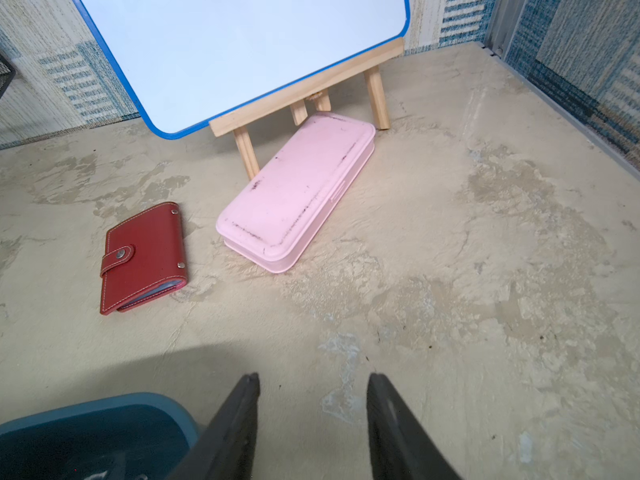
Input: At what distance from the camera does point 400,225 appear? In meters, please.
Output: approx. 0.273 meters
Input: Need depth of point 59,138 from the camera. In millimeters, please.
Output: approx. 464 millimeters
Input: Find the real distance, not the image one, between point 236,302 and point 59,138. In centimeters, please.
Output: approx. 49.4 centimeters
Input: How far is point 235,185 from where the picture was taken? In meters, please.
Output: approx. 0.338 meters
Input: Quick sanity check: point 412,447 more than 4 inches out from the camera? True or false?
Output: false
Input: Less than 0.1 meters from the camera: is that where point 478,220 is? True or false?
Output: false
